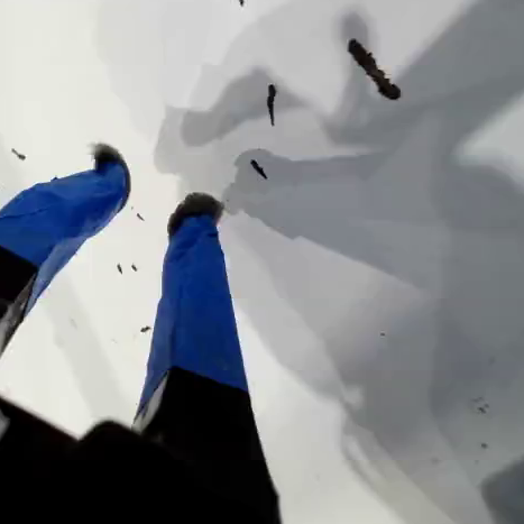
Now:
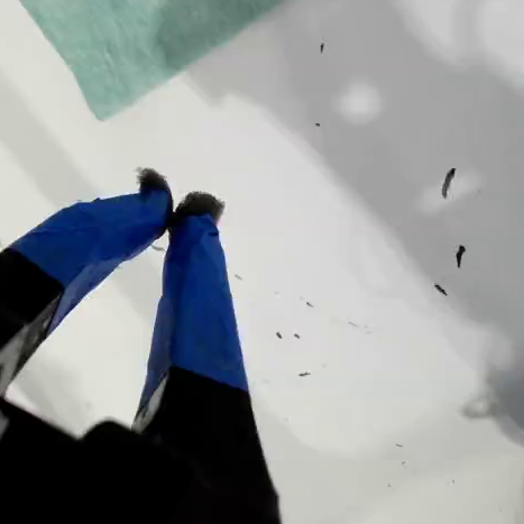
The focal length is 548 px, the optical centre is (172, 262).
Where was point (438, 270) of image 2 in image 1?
[244, 193]
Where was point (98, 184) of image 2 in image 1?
out of view
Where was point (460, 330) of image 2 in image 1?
[280, 295]
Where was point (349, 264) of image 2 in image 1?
[162, 188]
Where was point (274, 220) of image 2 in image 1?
[94, 128]
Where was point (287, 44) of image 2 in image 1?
out of view
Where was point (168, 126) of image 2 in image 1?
[8, 10]
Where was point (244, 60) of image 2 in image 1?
out of view
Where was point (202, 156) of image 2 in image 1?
[34, 45]
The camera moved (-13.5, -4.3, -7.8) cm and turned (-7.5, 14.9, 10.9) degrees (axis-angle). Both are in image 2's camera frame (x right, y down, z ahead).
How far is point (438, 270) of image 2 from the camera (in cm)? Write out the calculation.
Match in image 1: (244, 193)
Lens distortion: small
Corrected for the turn = (244, 193) rotated by (7.5, -14.9, -10.9) degrees = (79, 119)
Disparity in x = 79 − 438 = -359 px
Pixels from centre = 79 − 172 = -93 px
Depth = (focal length × move right − pixels from centre × move ahead) / disparity = (548 × (-13.5) − (-93) × (-7.8)) / (-359) = (-7398 − 725.4) / (-359) = -8123.4 / (-359) = 22.6 cm
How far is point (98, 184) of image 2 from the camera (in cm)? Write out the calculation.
Match in image 1: out of view, so can't triangulate
Estimated depth ≈ 30.2 cm
